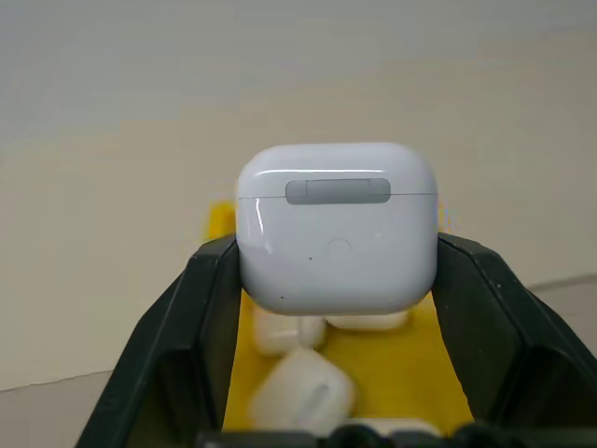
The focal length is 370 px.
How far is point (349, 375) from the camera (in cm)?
19.6
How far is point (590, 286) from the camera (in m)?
0.23
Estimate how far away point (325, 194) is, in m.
0.09
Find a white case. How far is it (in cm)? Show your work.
Location: (337, 219)
Edges: (237, 228), (437, 228)
Apparent size = 437 - 237 = 200 px
Actual size: about 4.8 cm
Depth = focal length * actual size / apparent size = 370 * 4.8 / 200 = 8.9 cm
